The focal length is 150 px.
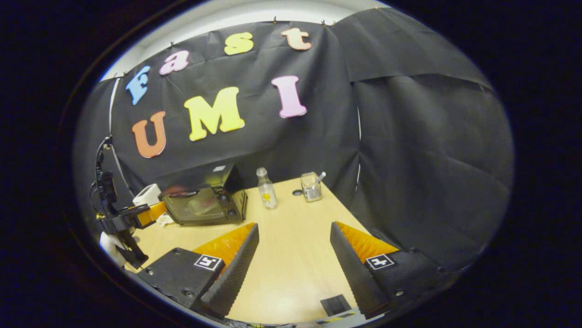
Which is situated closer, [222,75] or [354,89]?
[222,75]

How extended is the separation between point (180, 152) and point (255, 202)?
56.4 cm

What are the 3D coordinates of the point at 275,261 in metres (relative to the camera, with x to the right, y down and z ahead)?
(-0.045, 0.305, 0.324)

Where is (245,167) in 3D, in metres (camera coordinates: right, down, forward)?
(-0.260, 0.023, 0.824)

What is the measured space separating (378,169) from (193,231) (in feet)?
3.404

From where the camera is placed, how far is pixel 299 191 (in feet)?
2.188

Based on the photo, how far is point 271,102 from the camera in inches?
29.71

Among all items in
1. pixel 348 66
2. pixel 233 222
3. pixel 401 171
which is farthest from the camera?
pixel 348 66

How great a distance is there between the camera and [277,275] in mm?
275

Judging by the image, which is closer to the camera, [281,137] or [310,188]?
[310,188]

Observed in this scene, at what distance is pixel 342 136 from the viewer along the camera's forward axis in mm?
873

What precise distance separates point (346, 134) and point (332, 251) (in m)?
0.765

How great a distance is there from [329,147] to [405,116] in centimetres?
50.5

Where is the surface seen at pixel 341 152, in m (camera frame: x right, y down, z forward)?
(0.323, -0.085, 0.903)

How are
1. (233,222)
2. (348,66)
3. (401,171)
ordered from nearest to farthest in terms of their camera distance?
1. (233,222)
2. (401,171)
3. (348,66)

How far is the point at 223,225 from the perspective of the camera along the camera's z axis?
49.5 centimetres

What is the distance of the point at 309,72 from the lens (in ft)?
2.372

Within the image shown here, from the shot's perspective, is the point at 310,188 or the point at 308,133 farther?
the point at 308,133

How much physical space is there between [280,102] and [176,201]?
2.465 ft

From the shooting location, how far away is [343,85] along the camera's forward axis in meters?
0.773

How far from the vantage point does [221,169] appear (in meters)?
0.582

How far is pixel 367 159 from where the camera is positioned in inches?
33.44

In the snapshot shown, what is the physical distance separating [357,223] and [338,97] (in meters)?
0.790
